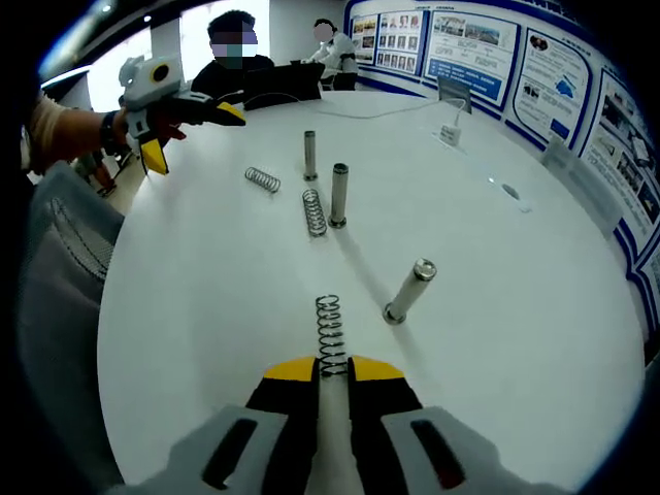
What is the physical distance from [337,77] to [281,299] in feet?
8.070

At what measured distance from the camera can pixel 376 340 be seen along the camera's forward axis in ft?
0.430

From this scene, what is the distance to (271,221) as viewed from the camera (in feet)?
0.632

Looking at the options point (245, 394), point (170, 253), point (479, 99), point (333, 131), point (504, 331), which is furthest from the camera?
point (479, 99)

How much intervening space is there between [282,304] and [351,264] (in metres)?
0.060

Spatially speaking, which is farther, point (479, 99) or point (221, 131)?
point (479, 99)

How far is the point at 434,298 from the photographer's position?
0.151m

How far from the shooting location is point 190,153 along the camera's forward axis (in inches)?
11.81

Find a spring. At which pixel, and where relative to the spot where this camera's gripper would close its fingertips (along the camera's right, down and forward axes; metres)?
(329, 325), offset (-0.007, -0.016, 0.011)

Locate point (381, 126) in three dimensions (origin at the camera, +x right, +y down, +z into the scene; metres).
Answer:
(0.094, -0.261, 0.377)

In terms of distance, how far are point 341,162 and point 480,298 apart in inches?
8.86

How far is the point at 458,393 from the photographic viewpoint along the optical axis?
0.348 ft

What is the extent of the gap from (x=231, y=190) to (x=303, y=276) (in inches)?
5.78

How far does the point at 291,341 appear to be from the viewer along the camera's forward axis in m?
0.128

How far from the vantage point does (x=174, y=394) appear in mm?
94

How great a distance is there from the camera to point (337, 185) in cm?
15.7

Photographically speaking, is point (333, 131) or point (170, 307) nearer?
point (170, 307)

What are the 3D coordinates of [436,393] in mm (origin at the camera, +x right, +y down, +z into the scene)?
(66, 88, 108)
